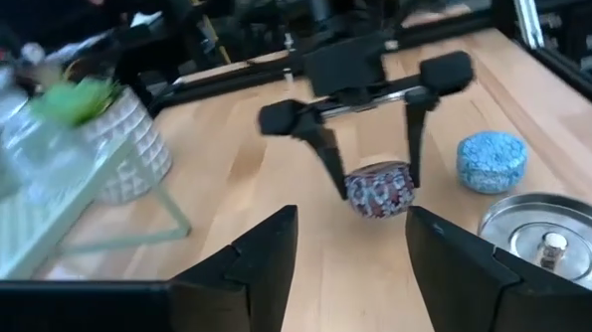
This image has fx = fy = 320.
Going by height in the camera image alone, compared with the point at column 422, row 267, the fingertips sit higher.
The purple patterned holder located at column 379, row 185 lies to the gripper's right.
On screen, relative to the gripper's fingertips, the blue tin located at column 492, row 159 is higher.
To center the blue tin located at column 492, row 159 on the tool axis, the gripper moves 6.0 inches right and 1.8 inches down.
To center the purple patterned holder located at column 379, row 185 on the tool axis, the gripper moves 1.6 inches right and 2.3 inches down.
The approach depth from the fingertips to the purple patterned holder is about 6.3 inches.
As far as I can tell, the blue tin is 12.1 inches from the camera.
